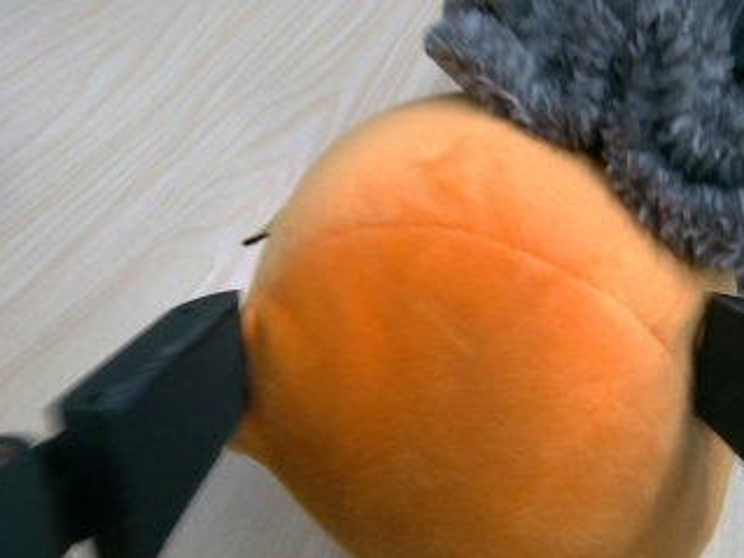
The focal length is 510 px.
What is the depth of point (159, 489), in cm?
6.4
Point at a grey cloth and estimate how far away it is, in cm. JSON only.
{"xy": [731, 162], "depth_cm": 9.2}
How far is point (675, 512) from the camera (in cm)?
8.3
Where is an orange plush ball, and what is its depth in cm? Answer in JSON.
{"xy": [474, 311], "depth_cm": 8.0}
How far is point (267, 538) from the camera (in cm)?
14.7
